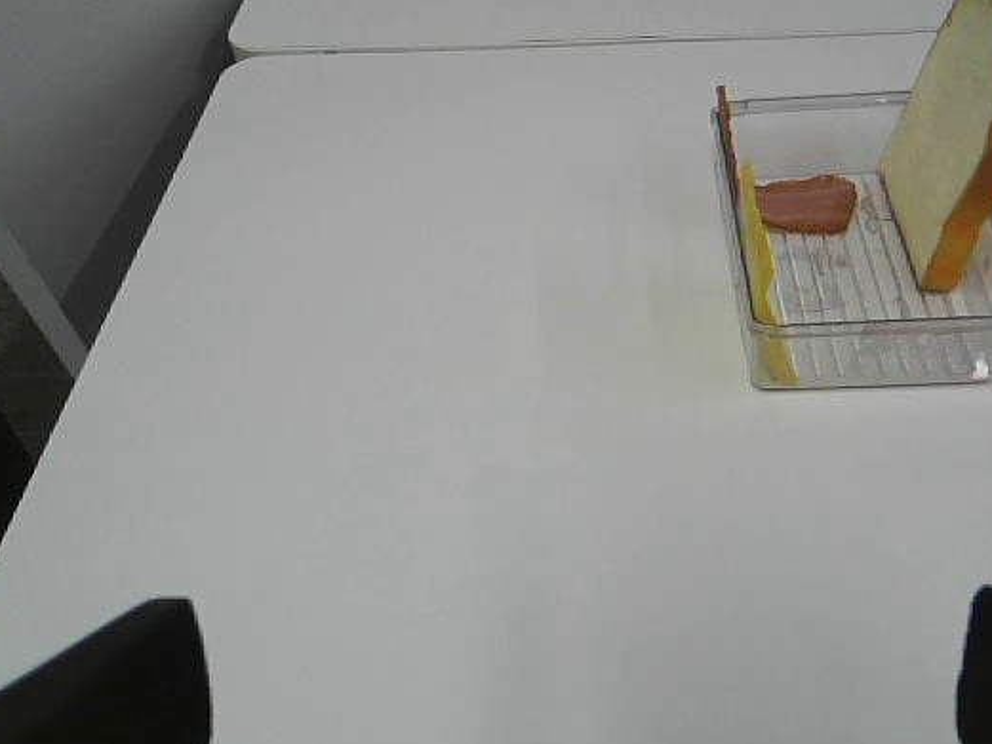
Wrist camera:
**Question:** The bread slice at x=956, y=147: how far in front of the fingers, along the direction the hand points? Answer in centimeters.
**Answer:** About 38.4cm

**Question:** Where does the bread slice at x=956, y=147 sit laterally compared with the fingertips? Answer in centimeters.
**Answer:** 19.2cm right

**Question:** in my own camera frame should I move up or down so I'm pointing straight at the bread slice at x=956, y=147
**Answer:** Up

